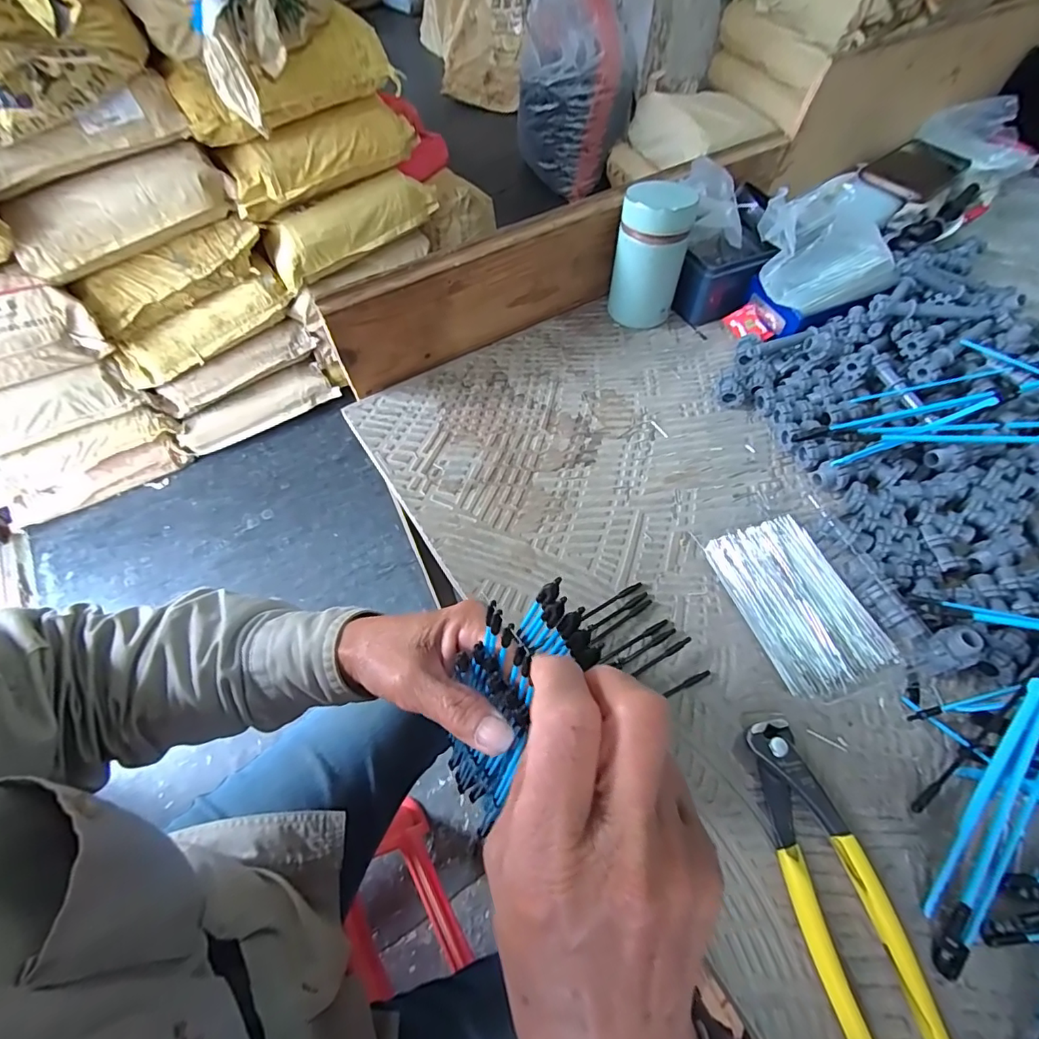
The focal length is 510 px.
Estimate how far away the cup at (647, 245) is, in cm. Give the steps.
Endpoints: (663, 179), (638, 329)
Actual size ≈ 15.0 cm
Size in pixels = √((663 - 638)² + (329 - 179)²) = 152 px
Distance = focal length · actual size / size in pixels = 510 · 15.0 / 152 = 50.3 cm
